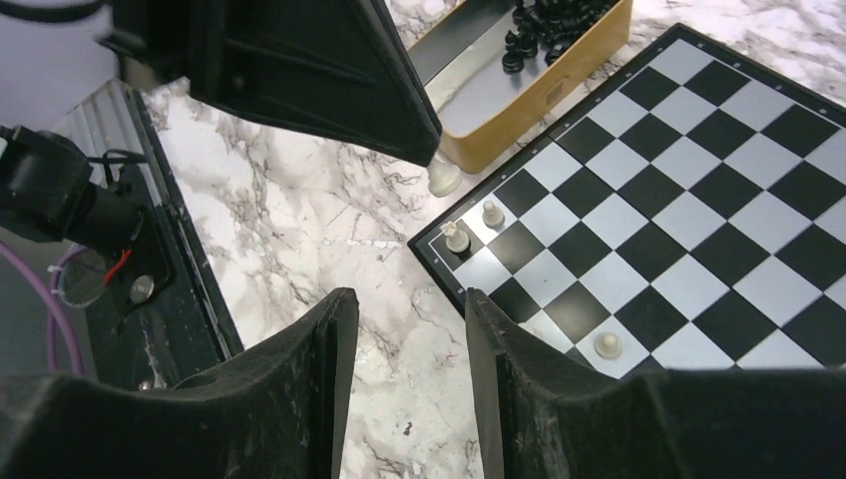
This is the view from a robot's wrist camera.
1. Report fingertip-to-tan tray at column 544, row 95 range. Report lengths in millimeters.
261 mm.
